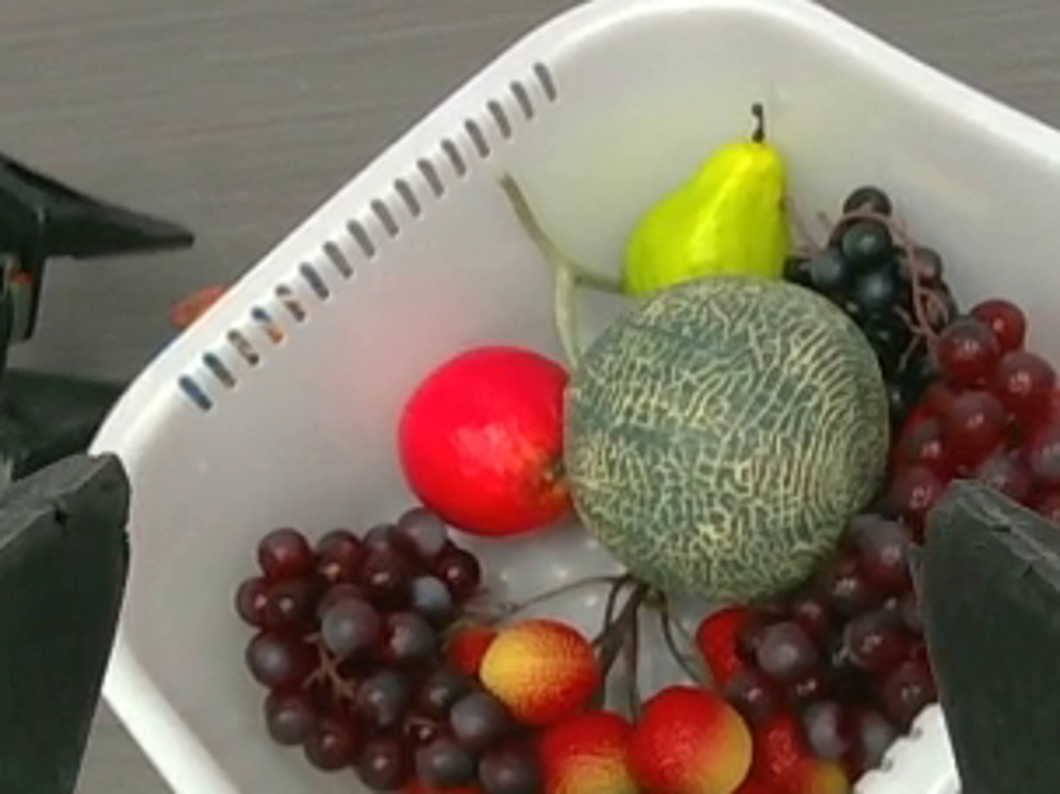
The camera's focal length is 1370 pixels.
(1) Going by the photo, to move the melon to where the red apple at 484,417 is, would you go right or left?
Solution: left
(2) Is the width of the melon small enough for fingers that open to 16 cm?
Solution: yep
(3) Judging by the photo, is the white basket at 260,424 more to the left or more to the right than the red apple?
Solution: left
